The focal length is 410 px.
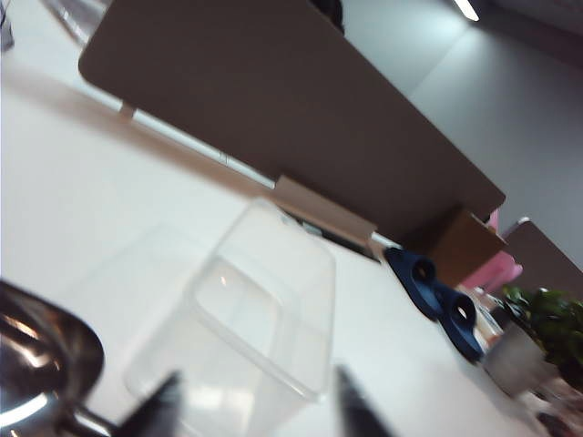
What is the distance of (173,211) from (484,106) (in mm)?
4369

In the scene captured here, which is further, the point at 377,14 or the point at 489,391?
the point at 377,14

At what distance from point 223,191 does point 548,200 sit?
3636 millimetres

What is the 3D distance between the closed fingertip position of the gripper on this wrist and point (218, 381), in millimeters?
194

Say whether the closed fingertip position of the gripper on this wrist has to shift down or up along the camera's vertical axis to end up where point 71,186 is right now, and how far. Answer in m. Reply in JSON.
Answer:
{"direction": "up", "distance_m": 0.123}

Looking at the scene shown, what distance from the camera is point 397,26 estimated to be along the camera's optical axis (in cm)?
456.2

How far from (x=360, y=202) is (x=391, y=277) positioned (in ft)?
0.68

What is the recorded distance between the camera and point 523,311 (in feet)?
3.04

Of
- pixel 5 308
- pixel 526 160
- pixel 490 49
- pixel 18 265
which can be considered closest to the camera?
pixel 5 308

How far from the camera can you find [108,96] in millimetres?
697

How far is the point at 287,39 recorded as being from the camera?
0.71m

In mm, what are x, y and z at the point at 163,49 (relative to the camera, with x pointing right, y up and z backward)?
(-210, 267, -647)

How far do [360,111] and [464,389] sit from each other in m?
0.59

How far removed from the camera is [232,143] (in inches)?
31.91

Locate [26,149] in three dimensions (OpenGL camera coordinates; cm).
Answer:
(-29.7, 7.8, -45.4)

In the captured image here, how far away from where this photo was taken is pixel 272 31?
2.266 ft

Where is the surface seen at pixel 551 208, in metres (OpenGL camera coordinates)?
(2.158, 0.106, -3.525)

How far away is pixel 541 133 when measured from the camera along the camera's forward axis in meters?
3.71

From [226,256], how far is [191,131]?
31.0 cm

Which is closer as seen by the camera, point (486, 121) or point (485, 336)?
point (485, 336)

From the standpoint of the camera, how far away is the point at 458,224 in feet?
3.85

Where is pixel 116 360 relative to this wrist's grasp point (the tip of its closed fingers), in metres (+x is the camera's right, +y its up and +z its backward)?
(-0.128, -0.028, -0.117)

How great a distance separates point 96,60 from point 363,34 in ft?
14.68

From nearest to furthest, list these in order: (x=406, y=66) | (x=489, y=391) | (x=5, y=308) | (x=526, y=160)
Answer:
(x=5, y=308), (x=489, y=391), (x=526, y=160), (x=406, y=66)

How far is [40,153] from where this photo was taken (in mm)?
466

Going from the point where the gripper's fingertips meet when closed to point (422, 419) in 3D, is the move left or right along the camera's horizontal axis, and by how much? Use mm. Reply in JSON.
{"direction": "right", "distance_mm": 200}

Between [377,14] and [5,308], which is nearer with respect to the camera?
[5,308]
